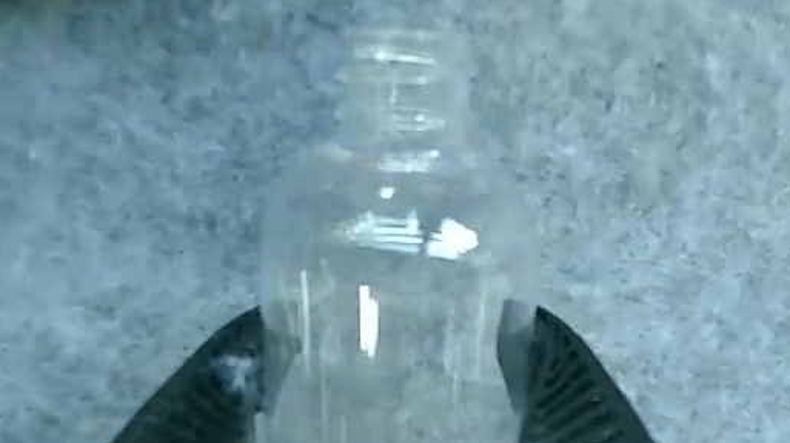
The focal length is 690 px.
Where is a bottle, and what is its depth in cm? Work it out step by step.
Location: (399, 251)
Edge pixels: (260, 295), (516, 297)
Span in pixels = sqrt((516 - 260)**2 + (297 - 295)**2) = 256 px
Actual span ~ 4.8 cm
Distance = focal length * actual span / span in pixels = 690 * 4.8 / 256 = 12.9 cm
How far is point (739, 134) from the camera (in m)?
0.138
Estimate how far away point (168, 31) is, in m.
0.125
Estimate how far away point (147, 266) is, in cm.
13.3
